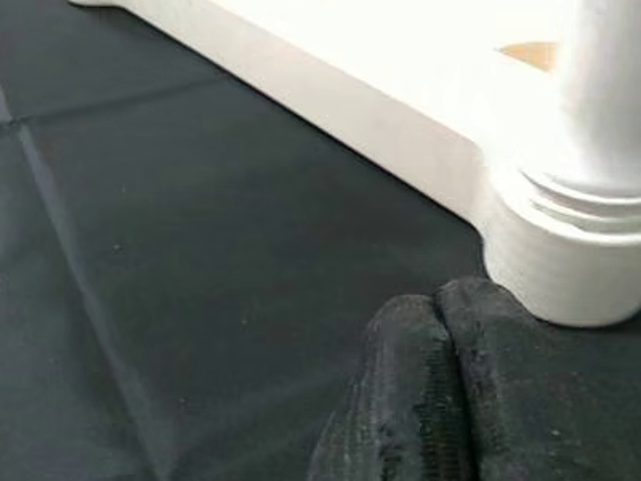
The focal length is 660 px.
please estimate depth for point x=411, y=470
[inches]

~2.3 inches

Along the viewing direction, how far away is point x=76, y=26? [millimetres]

~401 millimetres

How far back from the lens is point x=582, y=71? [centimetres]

~15.4 centimetres

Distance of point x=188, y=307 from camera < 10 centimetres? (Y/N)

N

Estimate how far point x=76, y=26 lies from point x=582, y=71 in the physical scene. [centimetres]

~33.3 centimetres

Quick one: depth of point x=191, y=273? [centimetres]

~22.8 centimetres

